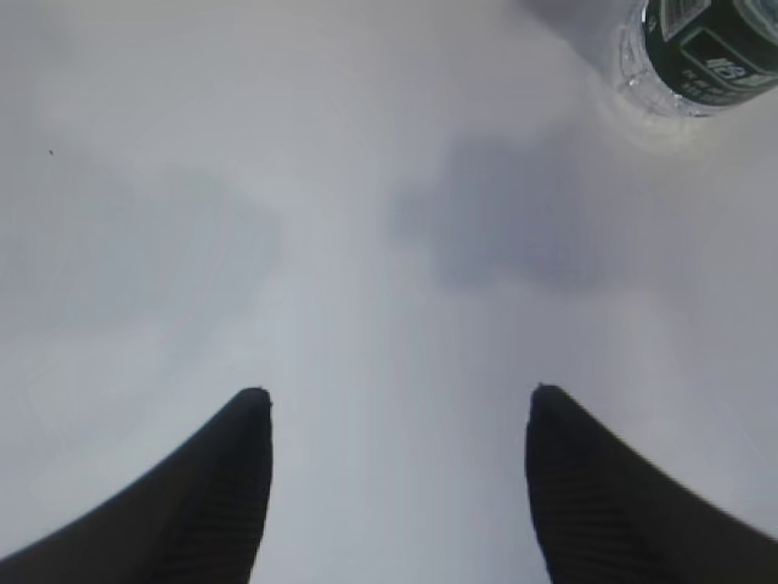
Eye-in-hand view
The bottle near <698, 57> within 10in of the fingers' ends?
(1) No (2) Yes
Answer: 2
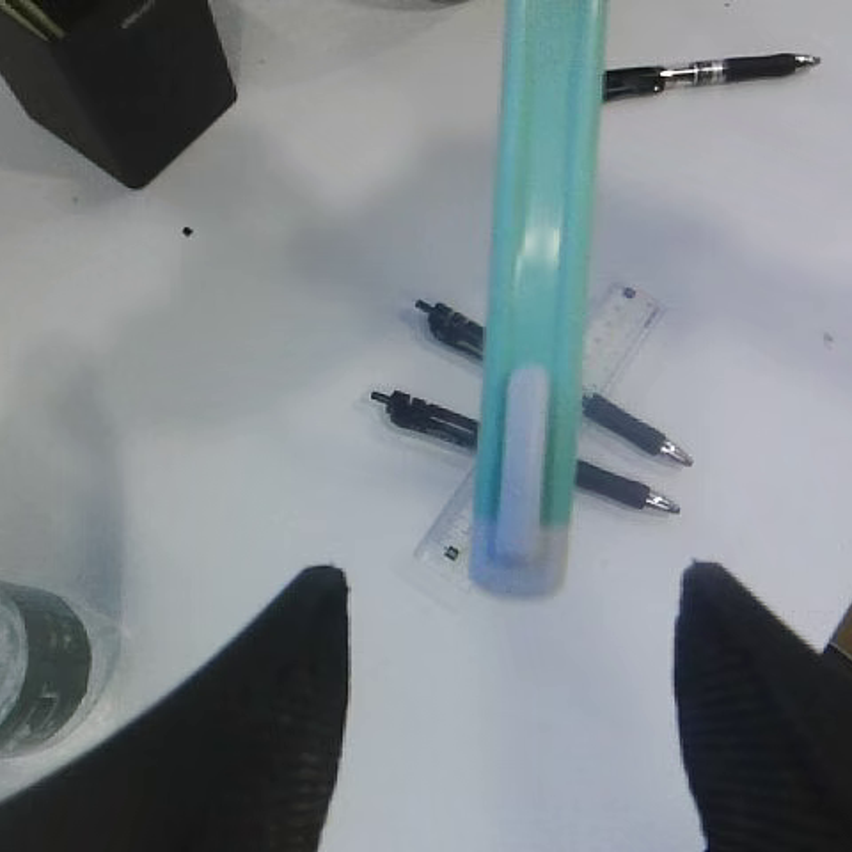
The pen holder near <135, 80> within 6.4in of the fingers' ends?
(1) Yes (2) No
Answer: 2
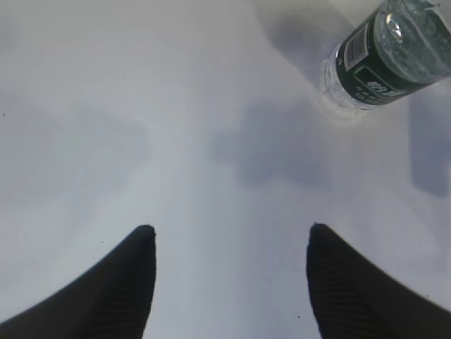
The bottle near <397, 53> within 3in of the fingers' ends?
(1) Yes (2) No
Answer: 2
